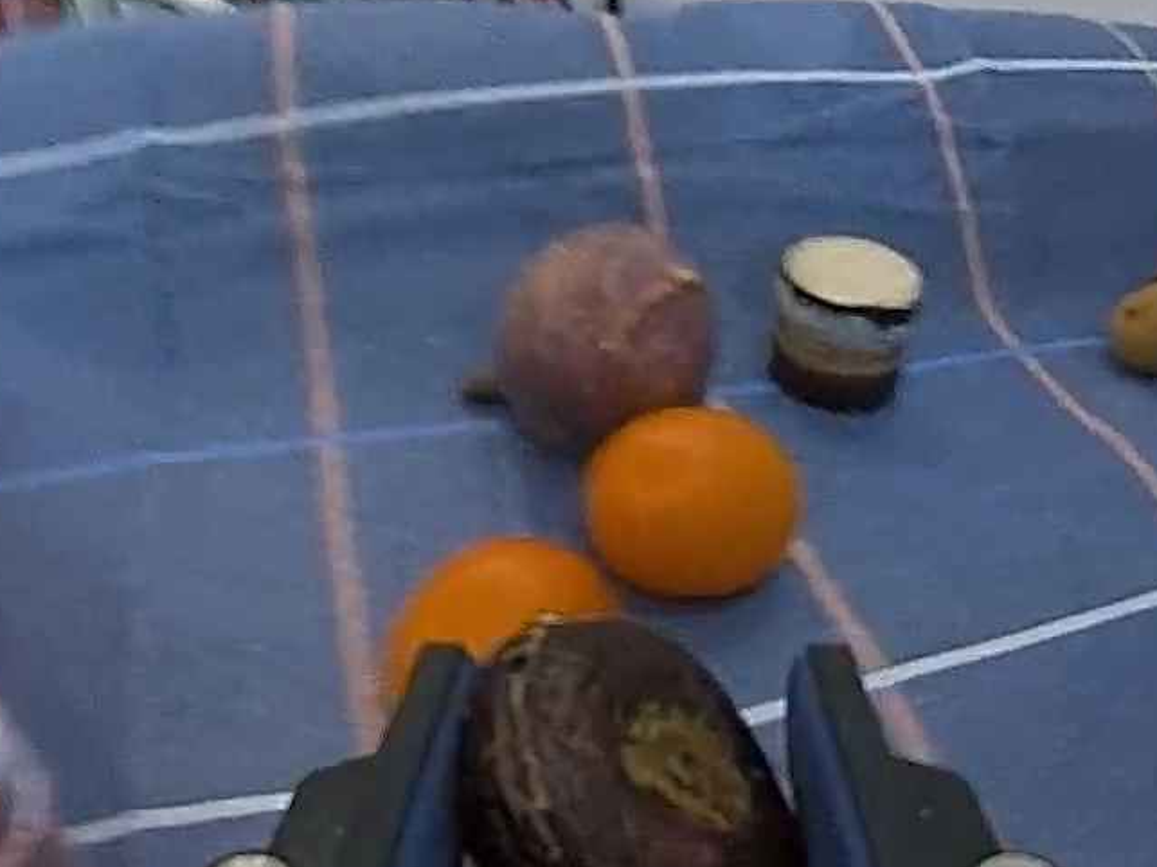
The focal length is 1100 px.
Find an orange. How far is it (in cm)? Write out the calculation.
Location: (688, 497)
Opposite edges: (585, 502), (799, 502)
Apparent span = 799 − 585 = 214 px
True span ≈ 4.0 cm
Distance from the camera = focal length × true span / apparent span = 1100 × 4.0 / 214 = 20.6 cm
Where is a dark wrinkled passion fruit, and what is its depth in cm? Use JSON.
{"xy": [628, 821], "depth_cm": 9.6}
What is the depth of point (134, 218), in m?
0.254
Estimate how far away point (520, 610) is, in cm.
17.0
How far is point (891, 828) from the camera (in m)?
0.086
